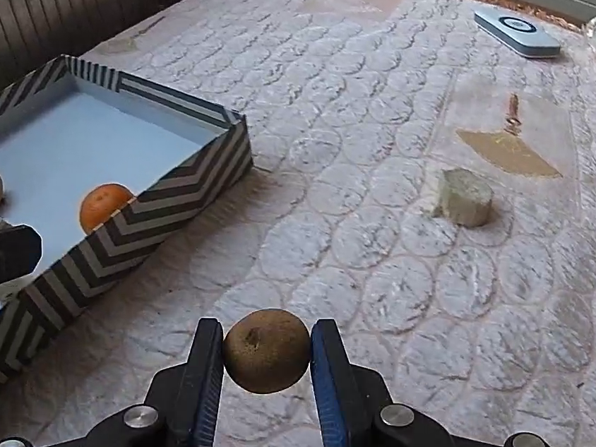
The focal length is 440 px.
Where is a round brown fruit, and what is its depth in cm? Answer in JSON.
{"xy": [268, 344], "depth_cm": 11.1}
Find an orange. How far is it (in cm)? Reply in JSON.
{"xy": [104, 201], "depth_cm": 20.9}
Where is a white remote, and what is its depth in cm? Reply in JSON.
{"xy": [511, 29], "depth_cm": 34.8}
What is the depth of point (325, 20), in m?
0.411
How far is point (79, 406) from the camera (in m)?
0.164
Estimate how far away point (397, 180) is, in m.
0.240
